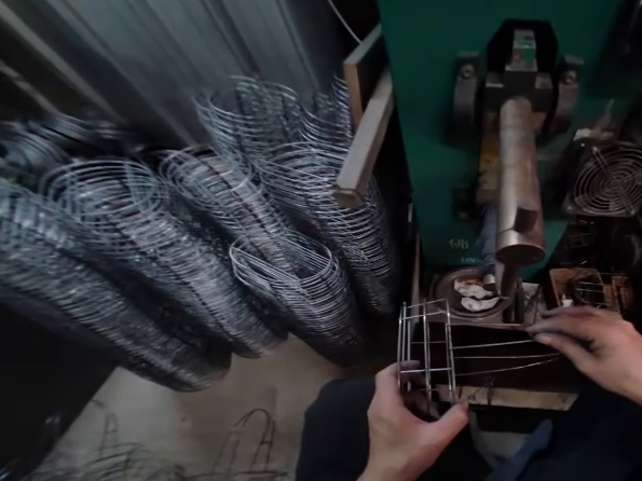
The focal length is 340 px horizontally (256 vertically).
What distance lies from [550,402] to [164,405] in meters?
1.058

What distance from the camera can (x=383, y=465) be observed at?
26.6 cm

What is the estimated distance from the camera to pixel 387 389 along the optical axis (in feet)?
1.016

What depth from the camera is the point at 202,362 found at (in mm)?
1109

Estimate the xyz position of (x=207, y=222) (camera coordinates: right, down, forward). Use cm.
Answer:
(-18.3, -3.6, 76.7)

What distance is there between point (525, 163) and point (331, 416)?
1.478 feet

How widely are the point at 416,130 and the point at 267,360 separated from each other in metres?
0.966

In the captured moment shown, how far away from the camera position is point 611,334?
0.683 ft

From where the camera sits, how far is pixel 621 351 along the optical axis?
0.198 metres

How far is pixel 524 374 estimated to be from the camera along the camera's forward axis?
2.706ft

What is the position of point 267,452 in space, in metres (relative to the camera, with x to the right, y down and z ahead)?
(-0.144, 0.738, 0.940)

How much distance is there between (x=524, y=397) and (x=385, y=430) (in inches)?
24.05

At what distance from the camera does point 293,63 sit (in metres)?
1.206

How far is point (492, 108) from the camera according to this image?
1.367 ft

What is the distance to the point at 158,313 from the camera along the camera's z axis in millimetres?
979

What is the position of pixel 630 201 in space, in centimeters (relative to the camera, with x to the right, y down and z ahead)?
(49.5, -10.2, 43.8)

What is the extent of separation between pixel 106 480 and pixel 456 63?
1.218 metres

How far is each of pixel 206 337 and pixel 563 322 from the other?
101.8cm
